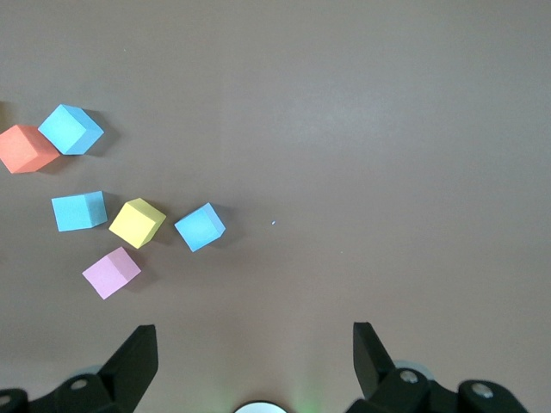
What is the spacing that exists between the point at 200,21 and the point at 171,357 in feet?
2.159

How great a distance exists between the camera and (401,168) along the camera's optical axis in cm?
62.3

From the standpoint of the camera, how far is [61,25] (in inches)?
23.04

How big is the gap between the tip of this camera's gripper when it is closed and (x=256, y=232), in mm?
484

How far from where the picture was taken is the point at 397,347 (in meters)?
0.686

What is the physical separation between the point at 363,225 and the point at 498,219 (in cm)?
26.0

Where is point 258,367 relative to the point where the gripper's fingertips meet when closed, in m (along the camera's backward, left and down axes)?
(-0.532, 0.029, 0.276)

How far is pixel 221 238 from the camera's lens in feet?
2.131

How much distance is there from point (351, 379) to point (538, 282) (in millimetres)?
425

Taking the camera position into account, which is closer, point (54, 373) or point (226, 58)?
point (226, 58)

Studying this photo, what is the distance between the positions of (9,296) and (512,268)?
1.012m

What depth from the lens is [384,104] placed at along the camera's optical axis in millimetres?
604

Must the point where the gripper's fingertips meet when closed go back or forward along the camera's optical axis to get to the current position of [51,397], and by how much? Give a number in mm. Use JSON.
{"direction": "back", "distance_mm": 60}

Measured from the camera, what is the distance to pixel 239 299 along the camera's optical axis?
671mm

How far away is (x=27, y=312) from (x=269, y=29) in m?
0.733

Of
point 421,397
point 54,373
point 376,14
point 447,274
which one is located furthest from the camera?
point 54,373

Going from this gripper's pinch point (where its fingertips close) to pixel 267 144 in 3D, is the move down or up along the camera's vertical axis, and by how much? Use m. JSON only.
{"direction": "up", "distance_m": 0.178}

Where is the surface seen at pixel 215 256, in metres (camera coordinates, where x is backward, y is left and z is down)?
(-0.656, 0.122, 0.096)

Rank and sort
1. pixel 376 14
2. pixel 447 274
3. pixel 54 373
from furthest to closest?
pixel 54 373, pixel 447 274, pixel 376 14

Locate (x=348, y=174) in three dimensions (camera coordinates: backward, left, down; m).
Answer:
(-0.626, -0.133, -0.063)

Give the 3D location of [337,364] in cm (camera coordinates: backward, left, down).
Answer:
(-69.3, -12.6, 32.8)

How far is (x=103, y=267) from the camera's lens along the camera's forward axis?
592mm

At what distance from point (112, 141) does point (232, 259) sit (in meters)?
0.317

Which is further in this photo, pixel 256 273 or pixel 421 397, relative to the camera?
pixel 256 273

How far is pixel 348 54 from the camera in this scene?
58.9 centimetres

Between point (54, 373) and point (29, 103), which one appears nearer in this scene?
point (29, 103)

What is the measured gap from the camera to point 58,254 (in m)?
0.655
